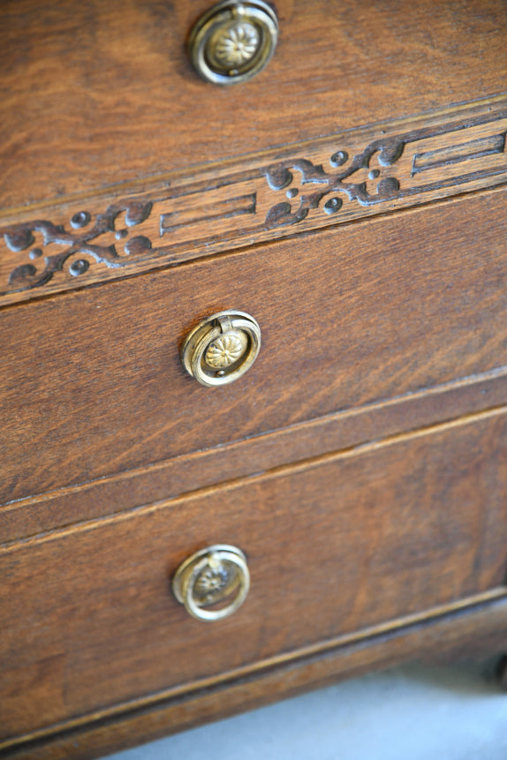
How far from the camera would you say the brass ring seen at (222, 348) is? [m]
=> Around 0.696 meters.
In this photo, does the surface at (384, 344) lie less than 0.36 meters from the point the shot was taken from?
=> no
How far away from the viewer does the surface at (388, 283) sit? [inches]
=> Close to 28.5 inches.
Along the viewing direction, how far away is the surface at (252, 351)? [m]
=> Its depth is about 0.705 meters.
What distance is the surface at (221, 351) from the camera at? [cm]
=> It's 69.8 centimeters away.
